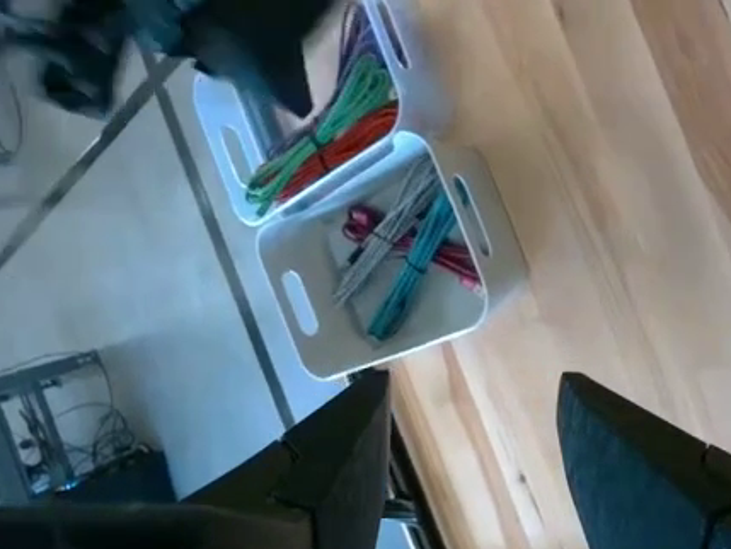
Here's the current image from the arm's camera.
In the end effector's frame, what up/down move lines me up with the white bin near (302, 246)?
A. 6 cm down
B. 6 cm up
A. 6 cm down
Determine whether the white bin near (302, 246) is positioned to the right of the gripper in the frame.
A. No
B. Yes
A. No
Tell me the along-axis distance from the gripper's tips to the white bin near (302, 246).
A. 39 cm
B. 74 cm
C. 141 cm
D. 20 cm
A. 39 cm
